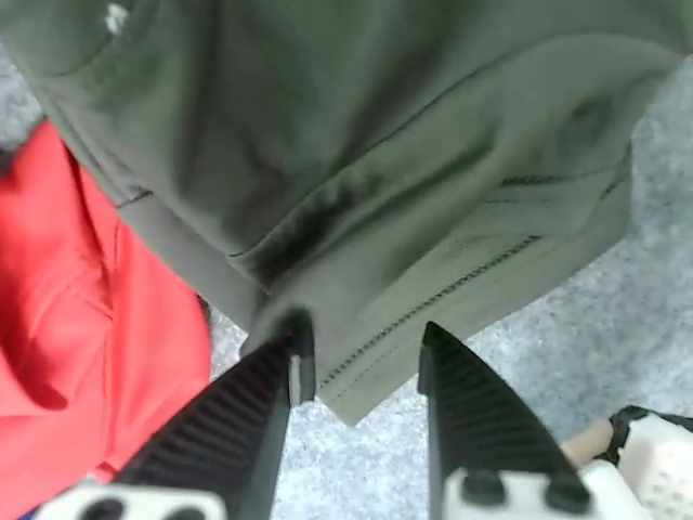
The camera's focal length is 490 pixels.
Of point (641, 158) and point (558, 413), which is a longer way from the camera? point (558, 413)
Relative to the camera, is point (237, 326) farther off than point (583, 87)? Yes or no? yes
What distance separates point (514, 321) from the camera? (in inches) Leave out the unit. 6.7
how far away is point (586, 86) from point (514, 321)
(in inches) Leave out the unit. 3.1
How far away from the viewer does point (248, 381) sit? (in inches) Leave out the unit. 4.2
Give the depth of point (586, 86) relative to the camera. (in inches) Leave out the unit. 5.0
